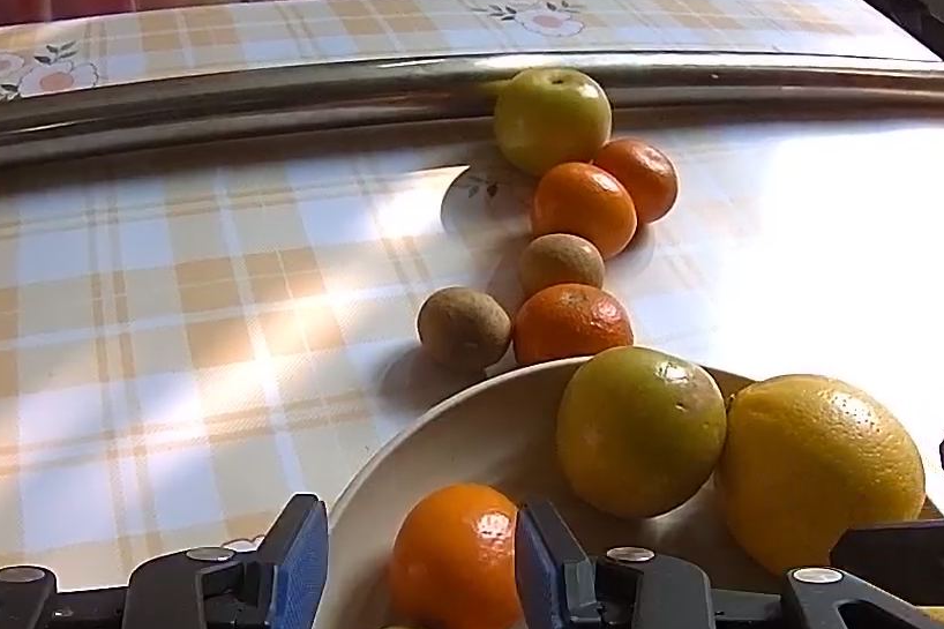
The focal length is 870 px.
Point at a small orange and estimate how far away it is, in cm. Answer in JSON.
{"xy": [458, 560], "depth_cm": 18.9}
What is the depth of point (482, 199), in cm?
34.0
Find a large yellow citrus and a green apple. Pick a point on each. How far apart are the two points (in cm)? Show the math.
Large yellow citrus: pixel (819, 473), depth ≈ 20.2 cm
Green apple: pixel (551, 121), depth ≈ 33.1 cm
Offset across the image ≈ 12.7 cm
Depth offset = 33.1 - 20.2 = 12.9 cm
Distance = sqrt(offset across the image^2 + depth offset^2) = sqrt(12.7^2 + 12.9^2) = 18.1 cm
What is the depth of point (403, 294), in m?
0.297
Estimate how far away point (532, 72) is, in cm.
34.2
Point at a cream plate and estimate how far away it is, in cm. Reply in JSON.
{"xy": [364, 491], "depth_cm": 20.7}
